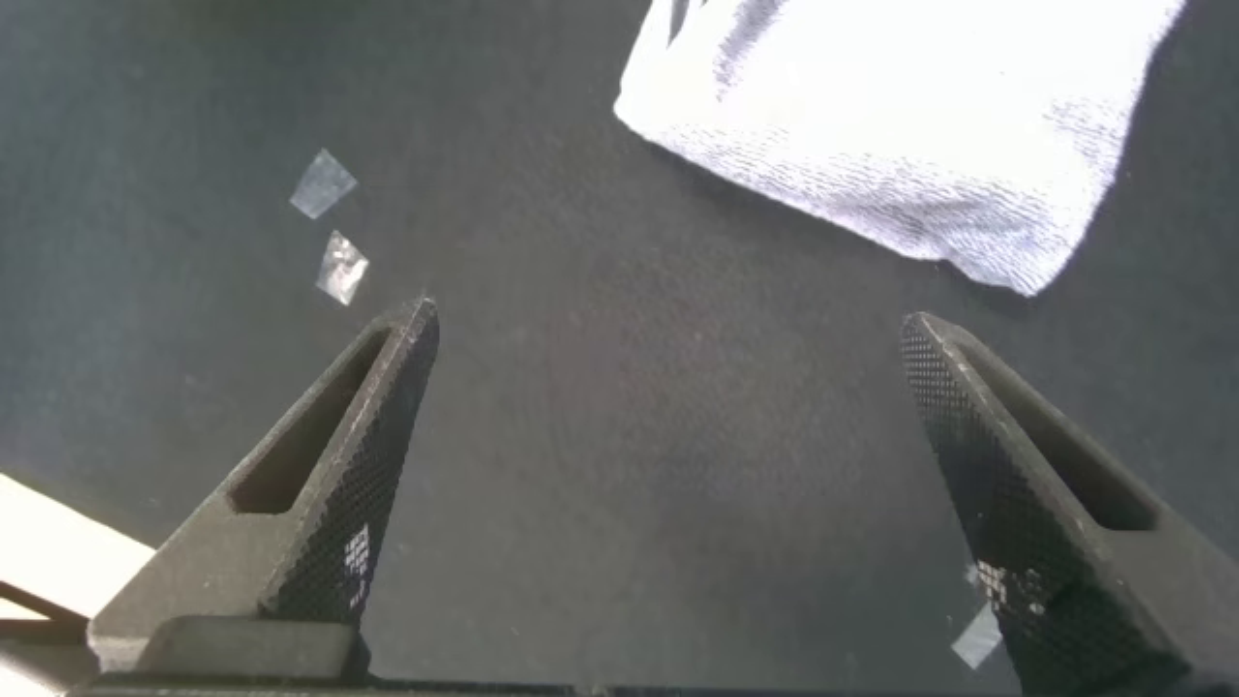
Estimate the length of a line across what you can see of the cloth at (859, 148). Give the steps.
Actual span ~ 13.8 cm
Edges: (666, 148), (1121, 148)
Span in pixels = 1121 - 666 = 455 px
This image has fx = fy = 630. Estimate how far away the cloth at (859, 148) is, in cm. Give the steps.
Depth = focal length * actual span / span in pixels = 630 * 13.8 / 455 = 19.1 cm
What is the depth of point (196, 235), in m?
0.285
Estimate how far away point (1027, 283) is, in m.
0.206
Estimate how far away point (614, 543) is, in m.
0.277
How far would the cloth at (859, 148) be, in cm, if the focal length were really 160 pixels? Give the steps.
Depth = focal length * actual span / span in pixels = 160 * 13.8 / 455 = 4.9 cm
